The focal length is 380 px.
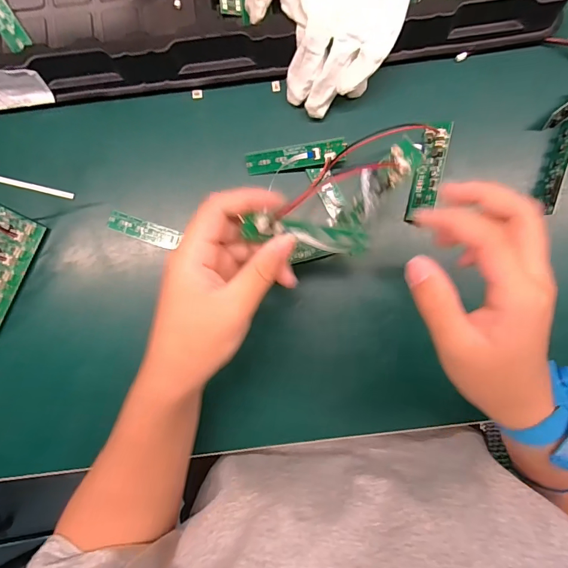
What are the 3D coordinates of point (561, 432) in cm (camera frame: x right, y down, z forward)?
(15.9, 8.5, 21.0)

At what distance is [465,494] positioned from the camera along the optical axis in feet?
0.762

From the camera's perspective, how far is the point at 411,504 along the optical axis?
0.775ft

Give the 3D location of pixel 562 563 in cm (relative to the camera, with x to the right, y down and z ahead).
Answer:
(14.8, 14.9, 19.3)

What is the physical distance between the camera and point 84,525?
0.270 m

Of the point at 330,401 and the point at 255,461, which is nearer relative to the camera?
the point at 255,461

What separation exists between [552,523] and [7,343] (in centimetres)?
42.5

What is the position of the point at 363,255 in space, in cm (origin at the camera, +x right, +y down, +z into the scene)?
(6.7, -2.4, 32.2)

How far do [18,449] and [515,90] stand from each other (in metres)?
0.535

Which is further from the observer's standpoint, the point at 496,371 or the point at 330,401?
the point at 330,401

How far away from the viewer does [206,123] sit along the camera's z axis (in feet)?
1.137

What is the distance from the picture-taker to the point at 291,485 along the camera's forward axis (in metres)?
0.254

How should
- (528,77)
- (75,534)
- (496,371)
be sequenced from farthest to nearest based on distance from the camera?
(528,77)
(75,534)
(496,371)

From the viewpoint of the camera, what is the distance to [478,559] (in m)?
0.199

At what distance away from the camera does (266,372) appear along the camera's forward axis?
13.03 inches

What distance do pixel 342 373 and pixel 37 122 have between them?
1.110 ft

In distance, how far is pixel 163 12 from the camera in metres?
0.331

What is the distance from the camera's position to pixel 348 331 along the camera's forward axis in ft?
1.077

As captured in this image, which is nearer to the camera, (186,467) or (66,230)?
(186,467)

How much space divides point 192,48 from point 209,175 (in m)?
0.098

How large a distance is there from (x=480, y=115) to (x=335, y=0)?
154 millimetres

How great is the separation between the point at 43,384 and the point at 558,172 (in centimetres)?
47.1

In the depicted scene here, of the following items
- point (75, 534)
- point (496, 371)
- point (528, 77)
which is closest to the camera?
point (496, 371)
